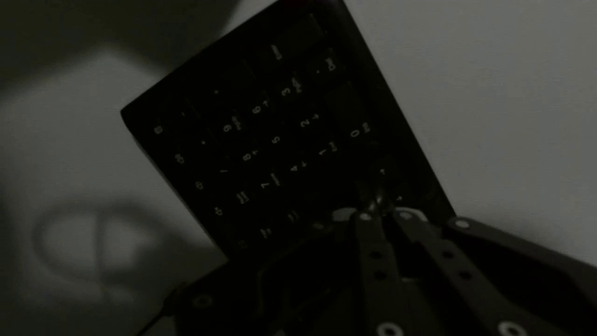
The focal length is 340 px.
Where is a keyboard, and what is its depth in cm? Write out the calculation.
Position in the image: (270, 124)
Opposite edges: (185, 204), (392, 94)
Apparent size = √((392 − 185)² + (204 − 94)²) = 234 px
Real size ≈ 13.4 cm
Depth = focal length × real size / apparent size = 340 × 13.4 / 234 = 19.5 cm
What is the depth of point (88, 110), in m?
0.224
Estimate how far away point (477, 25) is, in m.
0.172
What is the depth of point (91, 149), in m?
0.235
